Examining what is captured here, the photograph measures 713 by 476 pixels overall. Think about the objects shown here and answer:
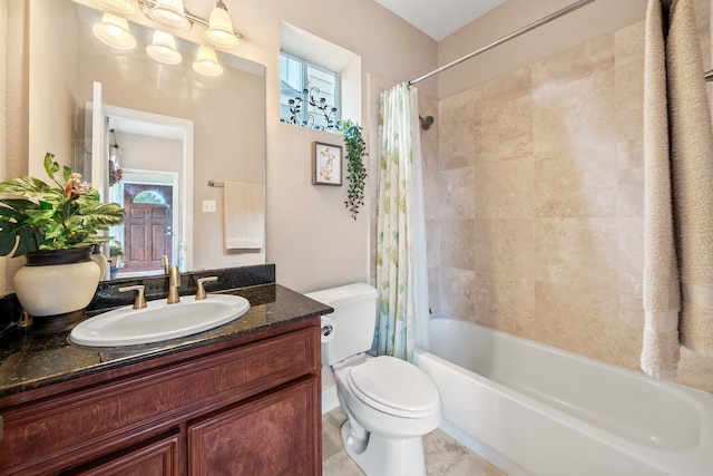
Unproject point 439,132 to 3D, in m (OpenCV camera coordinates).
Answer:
(0.69, -0.88, 2.34)

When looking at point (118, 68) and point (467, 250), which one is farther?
point (467, 250)

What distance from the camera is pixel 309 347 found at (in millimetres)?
1008

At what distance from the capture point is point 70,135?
1.05 meters

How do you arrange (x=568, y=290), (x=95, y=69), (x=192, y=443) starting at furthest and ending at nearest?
(x=568, y=290) > (x=95, y=69) > (x=192, y=443)

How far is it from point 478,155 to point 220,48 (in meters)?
1.74

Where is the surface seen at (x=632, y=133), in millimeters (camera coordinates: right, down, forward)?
(1409, -535, 1447)

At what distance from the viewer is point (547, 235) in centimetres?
176

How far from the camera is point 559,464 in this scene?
3.70ft

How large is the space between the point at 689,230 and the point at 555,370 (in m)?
1.41

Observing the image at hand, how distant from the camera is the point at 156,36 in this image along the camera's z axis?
1.21 m

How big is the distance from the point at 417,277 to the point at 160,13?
70.9 inches

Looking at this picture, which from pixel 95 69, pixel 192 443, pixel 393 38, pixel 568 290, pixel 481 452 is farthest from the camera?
pixel 393 38

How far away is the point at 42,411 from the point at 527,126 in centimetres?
242

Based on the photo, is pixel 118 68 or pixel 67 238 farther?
pixel 118 68

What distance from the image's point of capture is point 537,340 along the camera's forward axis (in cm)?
184

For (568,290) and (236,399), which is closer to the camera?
(236,399)

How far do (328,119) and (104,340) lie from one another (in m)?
1.61

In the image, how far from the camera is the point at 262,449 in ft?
2.97

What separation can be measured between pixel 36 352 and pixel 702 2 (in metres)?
2.79

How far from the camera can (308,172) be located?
167 cm

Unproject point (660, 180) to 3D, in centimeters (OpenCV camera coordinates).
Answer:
(72, -14, 67)

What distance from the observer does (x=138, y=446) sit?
0.72 meters
